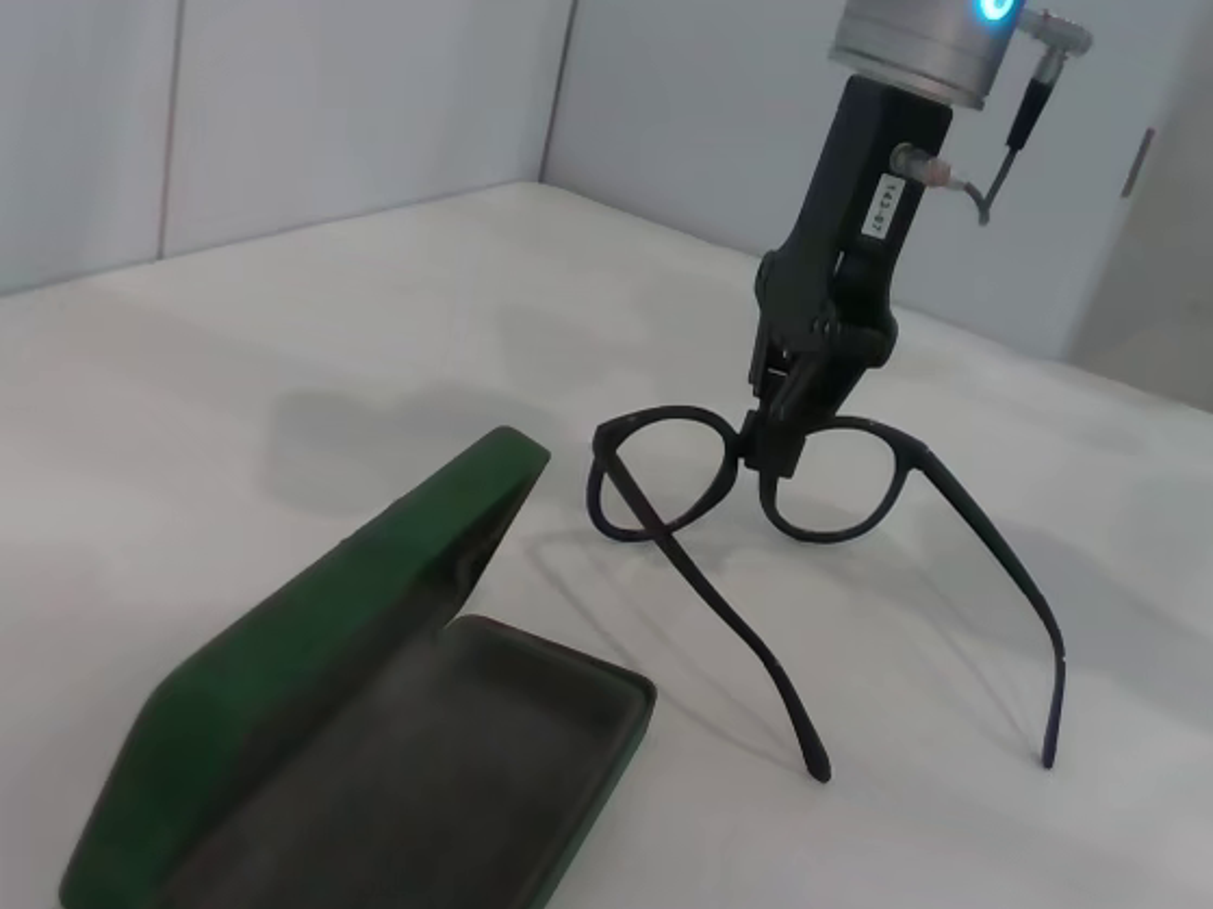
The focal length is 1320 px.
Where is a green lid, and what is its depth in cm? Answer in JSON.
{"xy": [233, 712], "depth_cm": 24.2}
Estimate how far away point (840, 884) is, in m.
0.355
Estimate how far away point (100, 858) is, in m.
0.252
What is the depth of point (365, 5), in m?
0.695
